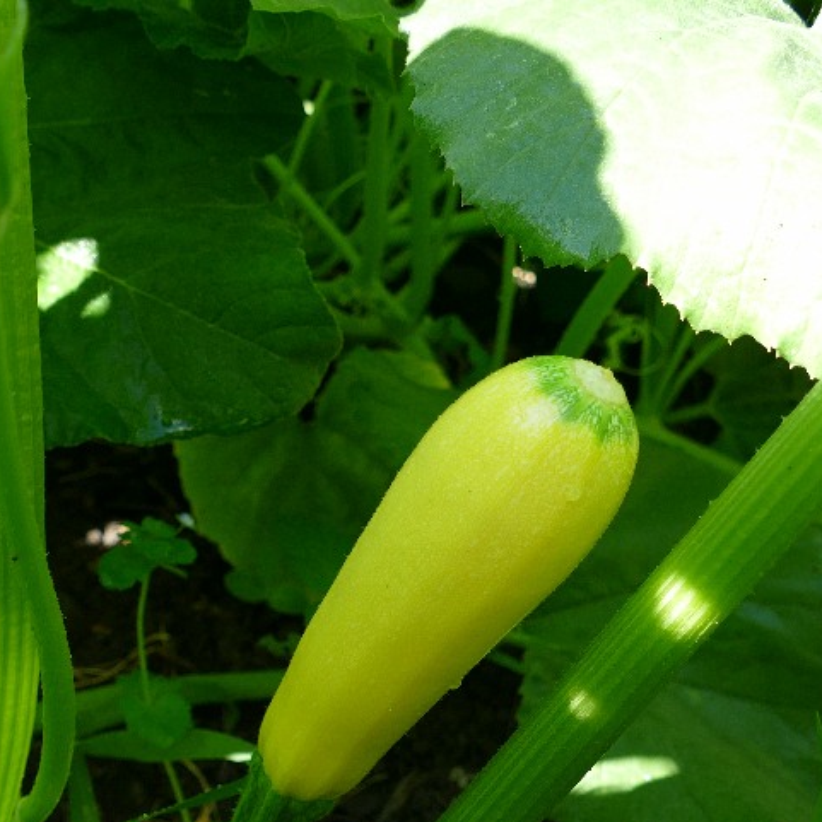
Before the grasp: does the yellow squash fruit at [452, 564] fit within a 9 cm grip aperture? yes
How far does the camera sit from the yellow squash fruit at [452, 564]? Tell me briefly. The distance between the lens and the yellow squash fruit at [452, 564] is 60.2 cm.
